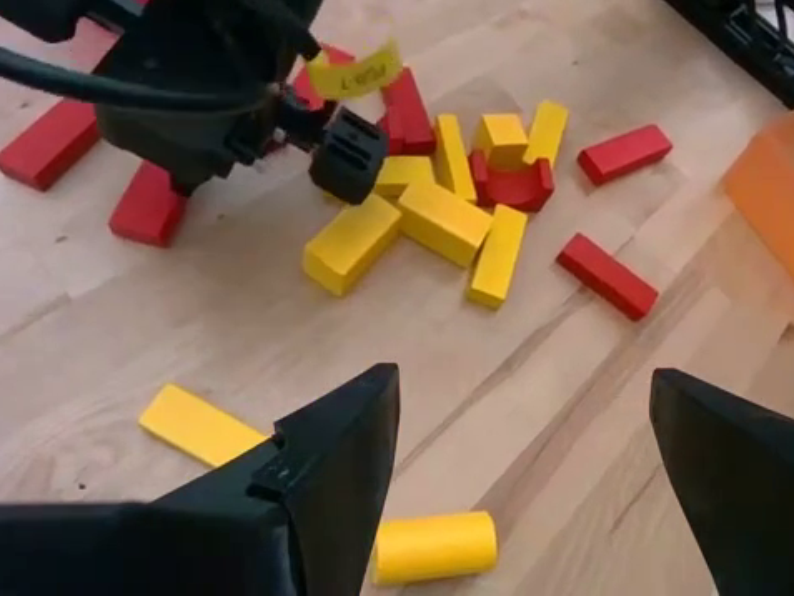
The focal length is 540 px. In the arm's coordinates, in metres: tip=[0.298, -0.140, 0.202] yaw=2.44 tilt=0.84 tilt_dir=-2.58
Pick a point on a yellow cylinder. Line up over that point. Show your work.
Yellow cylinder: at (433, 546)
Spot straight below the gripper: (369, 494)
Error right in the image ≈ 0.030 m
Error up in the image ≈ -0.027 m
Image right, in the arm's axes = (cos(yaw), sin(yaw)) = (cos(2.44), sin(2.44)) = (-0.764, 0.645)
Image up, in the arm's axes = (-sin(yaw), cos(yaw)) = (-0.645, -0.764)
Move = error right * image right + error up * image up = 0.030 * (-0.764, 0.645) + (-0.027) * (-0.645, -0.764) = (-0.006, 0.040) m
Goal = tip + move = (0.298, -0.140) + (-0.006, 0.040) = (0.292, -0.100) m
Distance to move = sqrt((-0.006)^2 + 0.040^2) = 0.040 m
Already lined up (within 0.02 m)? 0.040 >= 0.02, so no
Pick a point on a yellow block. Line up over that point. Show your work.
Yellow block: at (182, 418)
Spot straight below the gripper: (369, 494)
Error right in the image ≈ -0.099 m
Error up in the image ≈ 0.032 m
Image right, in the arm's axes = (cos(yaw), sin(yaw)) = (cos(2.44), sin(2.44)) = (-0.764, 0.645)
Image up, in the arm's axes = (-sin(yaw), cos(yaw)) = (-0.645, -0.764)
Move = error right * image right + error up * image up = -0.099 * (-0.764, 0.645) + 0.032 * (-0.645, -0.764) = (0.055, -0.088) m
Goal = tip + move = (0.298, -0.140) + (0.055, -0.088) = (0.353, -0.228) m
Distance to move = sqrt(0.055^2 + (-0.088)^2) = 0.104 m
Already lined up (within 0.02 m)? 0.104 >= 0.02, so no
